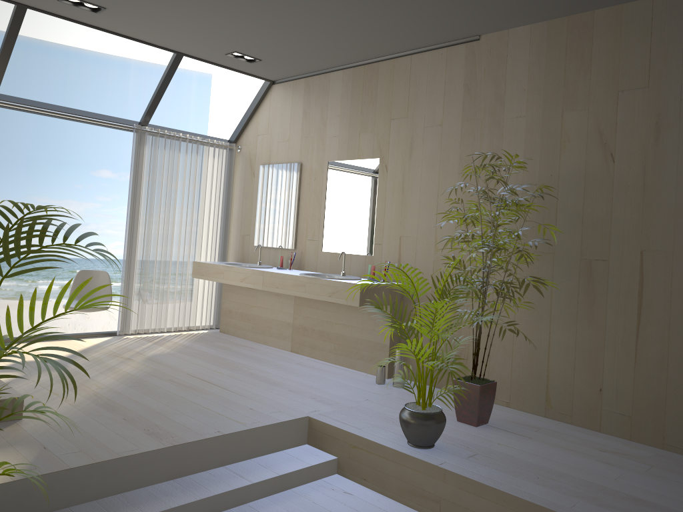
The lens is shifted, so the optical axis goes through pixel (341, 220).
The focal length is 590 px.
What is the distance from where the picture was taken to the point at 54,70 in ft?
48.4

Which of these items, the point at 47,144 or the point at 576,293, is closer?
the point at 576,293

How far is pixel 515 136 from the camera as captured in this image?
4295mm

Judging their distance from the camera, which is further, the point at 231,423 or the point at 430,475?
the point at 231,423

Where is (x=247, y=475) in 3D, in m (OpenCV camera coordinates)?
(-0.49, 1.34, 3.11)

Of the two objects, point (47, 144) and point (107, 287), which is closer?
point (107, 287)

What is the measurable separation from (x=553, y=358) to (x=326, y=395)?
5.17 ft

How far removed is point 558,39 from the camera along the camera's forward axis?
4117 millimetres

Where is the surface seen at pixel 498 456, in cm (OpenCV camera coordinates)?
(84, 127, 317)

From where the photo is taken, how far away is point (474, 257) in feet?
11.2

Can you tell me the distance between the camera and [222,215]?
656 centimetres

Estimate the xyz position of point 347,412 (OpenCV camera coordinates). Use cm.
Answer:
(4, 123, 379)

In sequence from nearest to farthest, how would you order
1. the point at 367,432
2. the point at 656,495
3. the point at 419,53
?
the point at 656,495 < the point at 367,432 < the point at 419,53

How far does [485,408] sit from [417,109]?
8.08 ft

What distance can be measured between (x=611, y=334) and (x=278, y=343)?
10.3 feet

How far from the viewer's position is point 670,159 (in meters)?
3.56

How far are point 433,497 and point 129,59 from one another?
15.2m

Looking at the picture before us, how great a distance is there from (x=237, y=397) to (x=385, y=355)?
137 centimetres

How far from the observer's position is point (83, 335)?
561 cm

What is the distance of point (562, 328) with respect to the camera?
3948 millimetres

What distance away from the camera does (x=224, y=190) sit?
657 centimetres

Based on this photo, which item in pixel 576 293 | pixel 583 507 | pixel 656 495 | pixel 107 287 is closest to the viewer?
pixel 583 507

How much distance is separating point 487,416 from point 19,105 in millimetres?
4503
